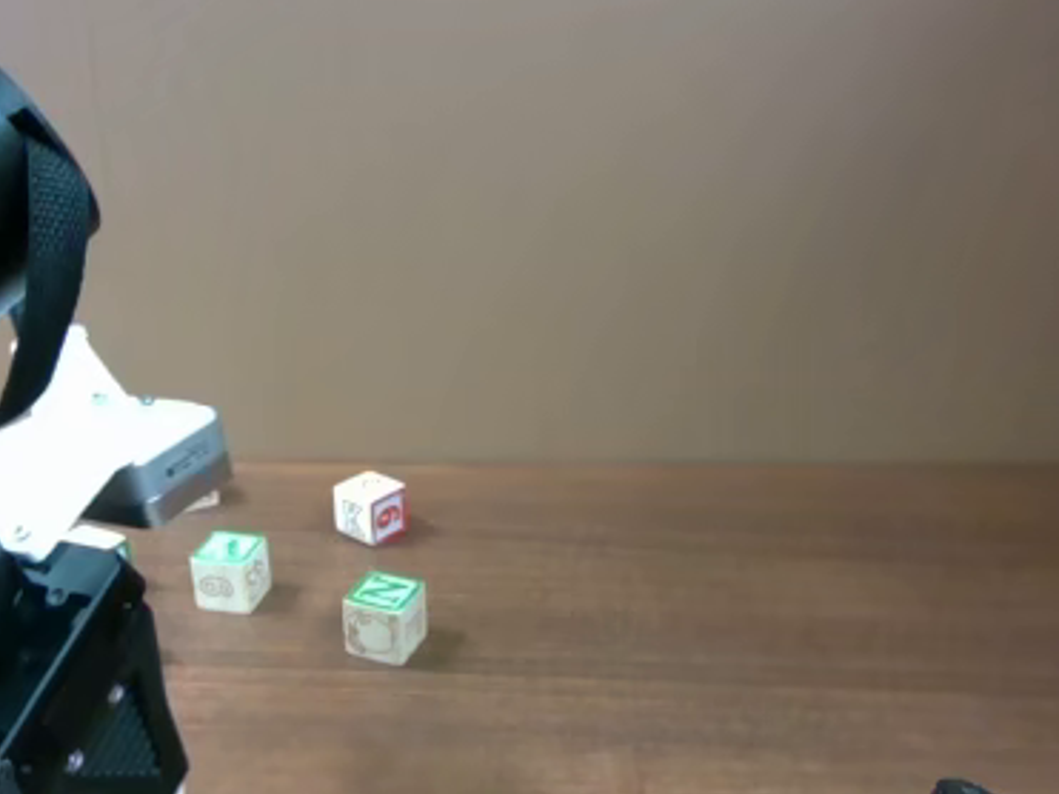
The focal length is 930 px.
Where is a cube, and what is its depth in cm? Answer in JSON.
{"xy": [386, 601], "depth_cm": 42.4}
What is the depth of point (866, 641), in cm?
44.6
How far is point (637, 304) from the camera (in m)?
0.599
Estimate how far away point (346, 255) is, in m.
0.586
